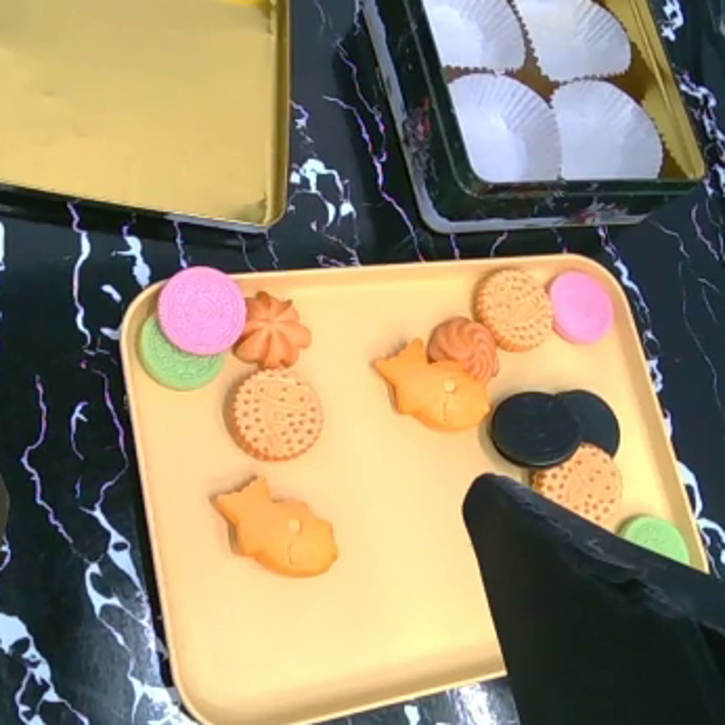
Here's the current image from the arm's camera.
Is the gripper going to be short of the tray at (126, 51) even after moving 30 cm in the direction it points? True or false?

True.

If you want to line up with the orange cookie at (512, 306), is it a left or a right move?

Right.

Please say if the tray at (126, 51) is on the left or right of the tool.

Left.

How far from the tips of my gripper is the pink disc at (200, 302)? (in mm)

263 mm.

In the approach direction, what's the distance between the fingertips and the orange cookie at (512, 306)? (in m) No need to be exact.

0.26 m.

